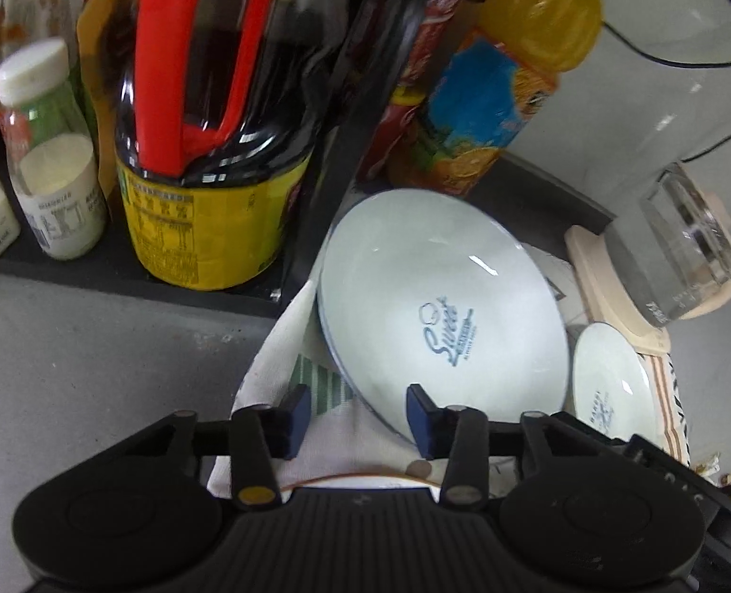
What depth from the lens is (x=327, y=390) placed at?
197 millimetres

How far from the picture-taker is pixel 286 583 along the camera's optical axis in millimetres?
37

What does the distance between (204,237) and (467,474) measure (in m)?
0.133

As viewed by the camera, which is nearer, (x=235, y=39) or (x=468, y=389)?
(x=235, y=39)

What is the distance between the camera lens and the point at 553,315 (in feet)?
0.844

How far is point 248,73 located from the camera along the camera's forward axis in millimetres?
102

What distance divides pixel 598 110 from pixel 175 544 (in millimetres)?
448

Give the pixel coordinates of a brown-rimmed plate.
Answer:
(364,483)

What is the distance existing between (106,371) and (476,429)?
0.188m

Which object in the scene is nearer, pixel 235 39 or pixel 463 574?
pixel 463 574

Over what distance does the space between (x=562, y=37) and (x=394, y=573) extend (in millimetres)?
270

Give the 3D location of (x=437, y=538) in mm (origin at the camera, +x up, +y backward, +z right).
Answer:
(-39, -47, 12)

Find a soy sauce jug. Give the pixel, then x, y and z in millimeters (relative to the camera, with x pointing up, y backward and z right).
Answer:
(212,172), at (46, -117, -56)

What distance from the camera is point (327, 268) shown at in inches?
7.68

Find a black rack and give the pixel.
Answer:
[317,181]

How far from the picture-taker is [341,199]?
0.126m

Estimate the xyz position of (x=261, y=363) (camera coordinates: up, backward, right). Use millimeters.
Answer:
(-32, -162, -50)

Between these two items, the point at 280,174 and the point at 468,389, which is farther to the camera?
the point at 468,389

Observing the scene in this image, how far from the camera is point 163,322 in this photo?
0.599 ft

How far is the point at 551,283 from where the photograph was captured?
1.069ft
